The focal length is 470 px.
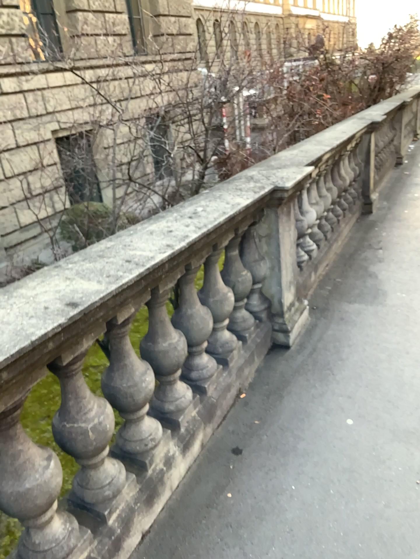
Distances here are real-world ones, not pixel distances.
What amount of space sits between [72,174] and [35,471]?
1.96 m

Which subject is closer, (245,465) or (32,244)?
(245,465)

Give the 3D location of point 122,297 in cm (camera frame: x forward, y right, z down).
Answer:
(143, -26, 7)

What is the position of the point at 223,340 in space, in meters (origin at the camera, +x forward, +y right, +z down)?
(2.46, 0.07, 0.35)

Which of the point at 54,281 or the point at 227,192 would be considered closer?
the point at 54,281

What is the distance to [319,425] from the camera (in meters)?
2.25

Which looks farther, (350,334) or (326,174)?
(326,174)

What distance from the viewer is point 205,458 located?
6.95 ft

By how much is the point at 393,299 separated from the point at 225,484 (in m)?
2.04

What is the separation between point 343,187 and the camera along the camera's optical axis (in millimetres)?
4781

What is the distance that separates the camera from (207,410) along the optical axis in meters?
2.23

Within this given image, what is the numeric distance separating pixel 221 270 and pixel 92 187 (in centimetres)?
109

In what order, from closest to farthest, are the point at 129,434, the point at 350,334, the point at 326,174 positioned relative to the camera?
the point at 129,434 < the point at 350,334 < the point at 326,174

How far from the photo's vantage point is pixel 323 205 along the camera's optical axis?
4160 millimetres

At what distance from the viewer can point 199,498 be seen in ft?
6.29

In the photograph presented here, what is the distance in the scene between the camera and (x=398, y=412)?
2305mm

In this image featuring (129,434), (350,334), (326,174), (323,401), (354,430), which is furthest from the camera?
(326,174)

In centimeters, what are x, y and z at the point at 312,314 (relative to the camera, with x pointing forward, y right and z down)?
(332, 73, 29)

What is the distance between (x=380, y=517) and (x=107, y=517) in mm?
1015

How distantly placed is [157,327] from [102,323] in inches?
19.2

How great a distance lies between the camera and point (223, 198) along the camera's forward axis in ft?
7.38

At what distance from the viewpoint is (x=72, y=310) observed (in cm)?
122

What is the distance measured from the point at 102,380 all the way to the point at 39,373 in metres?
0.56
